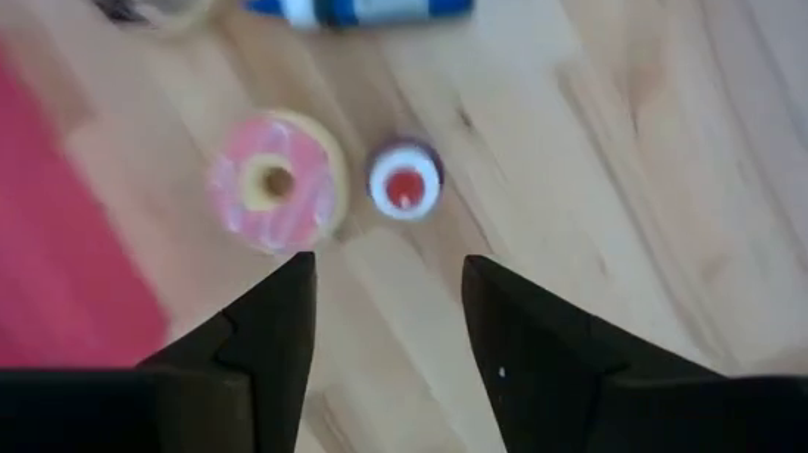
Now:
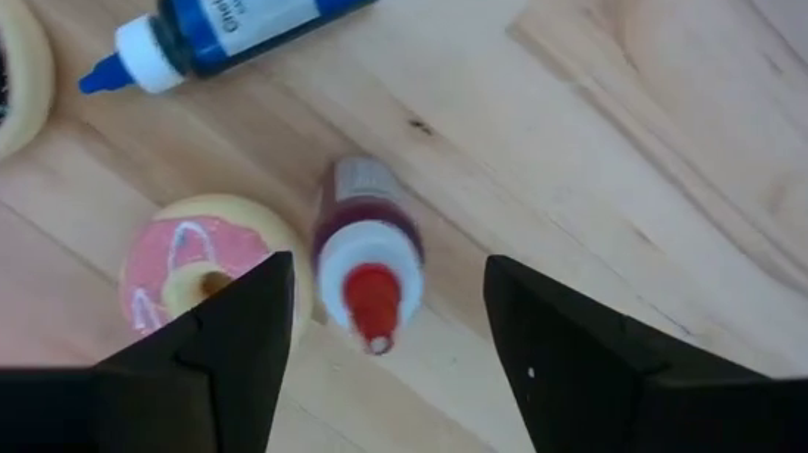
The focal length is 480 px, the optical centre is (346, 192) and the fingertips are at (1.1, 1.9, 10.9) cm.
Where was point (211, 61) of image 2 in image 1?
[343, 20]
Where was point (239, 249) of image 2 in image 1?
[307, 155]
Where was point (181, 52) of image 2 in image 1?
[324, 6]
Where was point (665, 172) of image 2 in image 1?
[633, 217]
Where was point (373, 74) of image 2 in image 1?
[447, 70]
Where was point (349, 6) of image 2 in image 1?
[449, 16]
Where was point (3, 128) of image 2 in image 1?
[183, 16]
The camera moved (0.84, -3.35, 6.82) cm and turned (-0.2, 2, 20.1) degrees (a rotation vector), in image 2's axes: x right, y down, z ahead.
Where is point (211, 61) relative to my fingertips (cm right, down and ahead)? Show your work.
Match in image 1: (343, 20)
Lens distortion: small
With the camera's turn undone = (343, 20) rotated by (0.2, -2, -20.1) degrees = (267, 32)
Shift in x = 267 - 211 = 56 px
Pixels from centre = 267 - 346 = -79 px
Depth = (focal length * move right - pixels from centre * move ahead) / shift = (480 * 0.84 - (-79) * 6.82) / 56 = (403.2 - (-538.78)) / 56 = 941.98 / 56 = 16.8 cm
Right of the camera = (x - centre x) * depth / focal length = (211 - 346) * 16.8 / 480 = -4.7 cm
Down from the camera = (y - centre y) * depth / focal length = (61 - 192) * 16.8 / 480 = -4.6 cm
Offset = (right, down, depth) - fingertips = (-4.7, -4.6, 16.8) - (1.1, 1.9, 10.9) = (-5.8, -6.5, 5.9) cm
Between the fingers? no
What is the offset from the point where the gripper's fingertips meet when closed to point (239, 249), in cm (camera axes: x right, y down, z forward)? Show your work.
Match in image 1: (307, 155)
Lens distortion: small
With the camera's turn undone = (307, 155) rotated by (0.2, -2, -20.1) degrees = (280, 172)
Shift in y = 172 - 249 = -77 px
Pixels from centre = 172 - 192 = -20 px
Depth = (focal length * move down - pixels from centre * move ahead) / shift = (480 * (-3.35) - (-20) * 6.82) / (-77) = (-1608 - (-136.4)) / (-77) = -1471.6 / (-77) = 19.1 cm
Right of the camera = (x - centre x) * depth / focal length = (239 - 346) * 19.1 / 480 = -4.3 cm
Down from the camera = (y - centre y) * depth / focal length = (249 - 192) * 19.1 / 480 = 2.3 cm
Offset = (right, down, depth) - fingertips = (-4.3, 2.3, 19.1) - (1.1, 1.9, 10.9) = (-5.4, 0.4, 8.2) cm
Between the fingers? no
